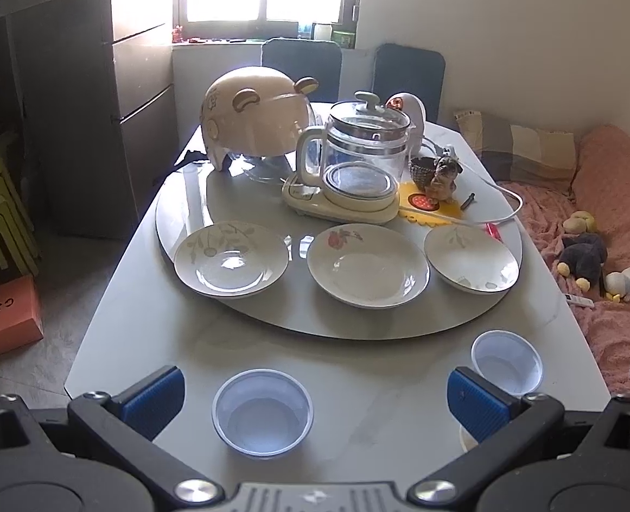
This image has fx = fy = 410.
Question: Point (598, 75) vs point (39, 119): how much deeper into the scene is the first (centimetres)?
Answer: 24 centimeters

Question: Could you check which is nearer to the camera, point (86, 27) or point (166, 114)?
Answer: Point (86, 27)

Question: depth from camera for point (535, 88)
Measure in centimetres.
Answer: 185 centimeters

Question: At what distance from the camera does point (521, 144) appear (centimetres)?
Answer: 189 centimeters

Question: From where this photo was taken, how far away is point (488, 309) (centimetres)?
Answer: 68 centimeters

